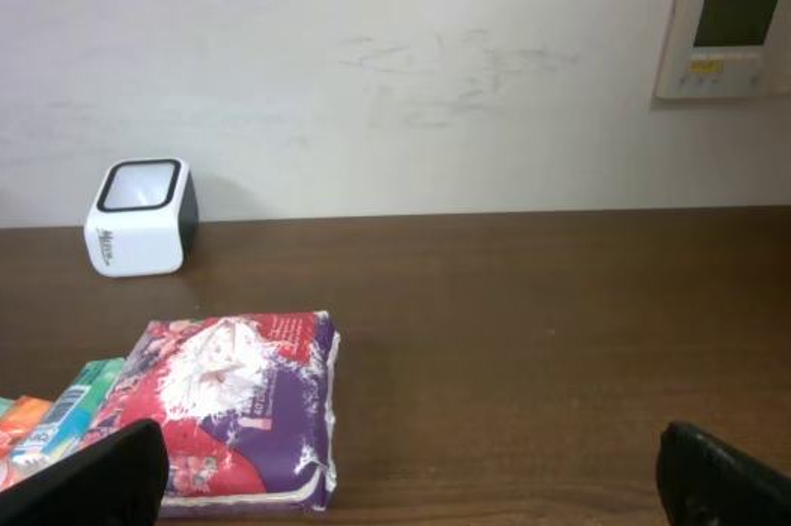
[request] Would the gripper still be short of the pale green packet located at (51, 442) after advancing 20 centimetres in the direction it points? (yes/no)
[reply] No.
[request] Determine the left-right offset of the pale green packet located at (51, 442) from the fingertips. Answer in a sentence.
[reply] The left-right offset of the pale green packet located at (51, 442) with respect to the end effector is 18.2 centimetres left.
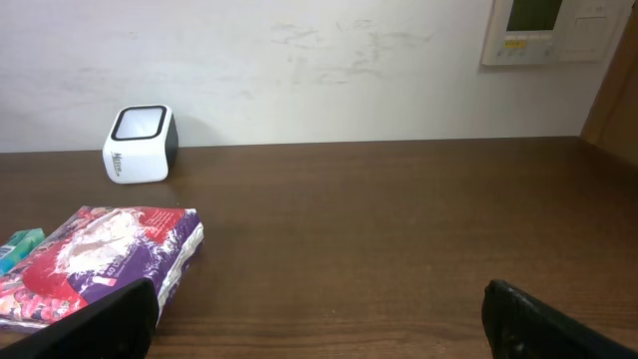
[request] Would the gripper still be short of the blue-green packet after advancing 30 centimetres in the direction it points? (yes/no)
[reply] No.
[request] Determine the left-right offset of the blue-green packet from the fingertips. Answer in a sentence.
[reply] The left-right offset of the blue-green packet with respect to the end effector is 27.5 centimetres left.
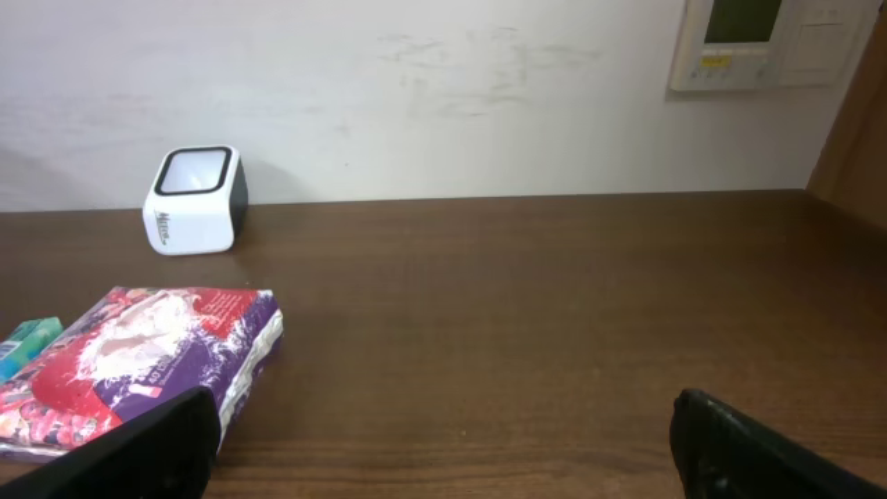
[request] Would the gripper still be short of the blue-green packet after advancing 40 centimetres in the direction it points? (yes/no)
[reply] No.
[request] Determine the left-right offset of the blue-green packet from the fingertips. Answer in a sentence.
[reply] The left-right offset of the blue-green packet with respect to the end effector is 27.6 centimetres left.
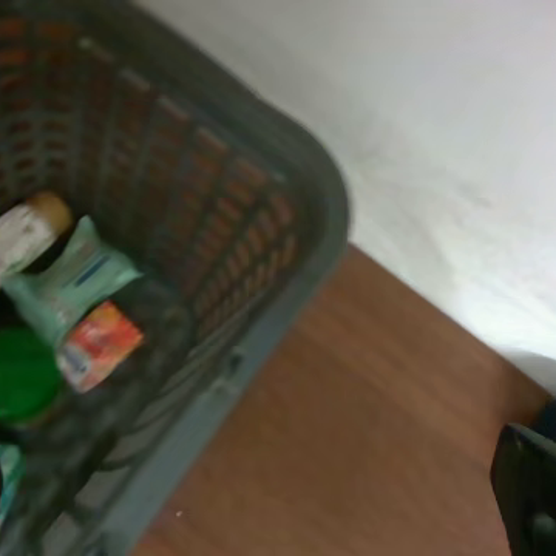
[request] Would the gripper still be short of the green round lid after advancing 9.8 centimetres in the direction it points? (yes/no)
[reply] Yes.
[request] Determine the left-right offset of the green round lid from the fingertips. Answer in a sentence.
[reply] The left-right offset of the green round lid with respect to the end effector is 17.6 centimetres left.
